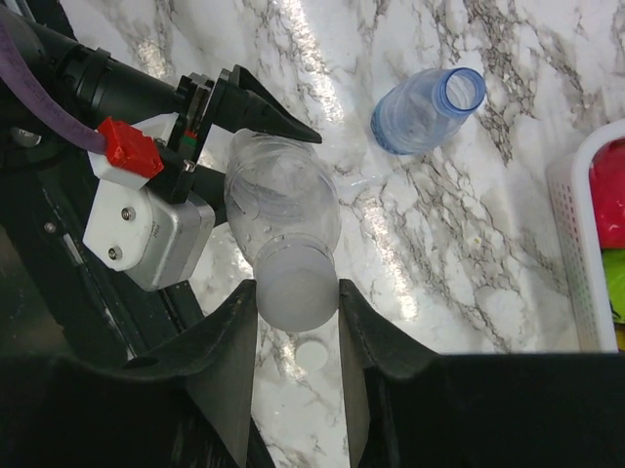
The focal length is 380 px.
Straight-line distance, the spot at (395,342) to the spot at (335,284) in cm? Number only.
6.0
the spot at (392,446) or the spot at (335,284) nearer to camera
spot at (392,446)
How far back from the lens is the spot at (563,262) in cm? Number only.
44.1
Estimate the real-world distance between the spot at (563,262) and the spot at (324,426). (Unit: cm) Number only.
34.9
